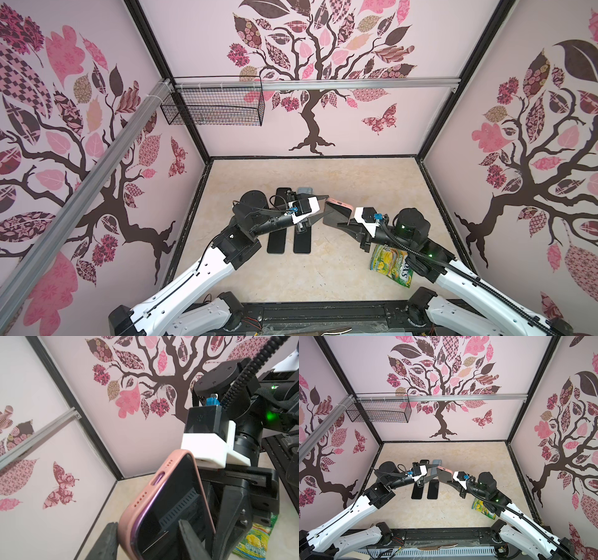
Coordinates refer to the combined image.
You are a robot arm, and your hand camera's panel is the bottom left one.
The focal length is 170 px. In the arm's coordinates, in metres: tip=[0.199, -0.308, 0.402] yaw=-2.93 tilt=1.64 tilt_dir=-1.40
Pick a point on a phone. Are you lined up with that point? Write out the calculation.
Phone: at (176, 513)
Where the gripper would land if lowered straight down: (144, 532)
Offset right in the image ≈ 0.018 m
Offset up in the image ≈ 0.013 m
Image right, in the arm's axes = (cos(yaw), sin(yaw)) = (cos(-2.93), sin(-2.93)) = (-0.978, -0.210)
Image up, in the arm's axes = (-sin(yaw), cos(yaw)) = (0.210, -0.978)
Move = offset right * image right + offset up * image up = 0.018 * (-0.978, -0.210) + 0.013 * (0.210, -0.978) = (-0.015, -0.016) m
New position = tip + move = (0.199, -0.308) + (-0.015, -0.016) = (0.184, -0.324) m
Length of the move = sqrt((-0.015)^2 + (-0.016)^2) = 0.022 m
Lined up (within 0.02 m)? 0.022 >= 0.02, so no
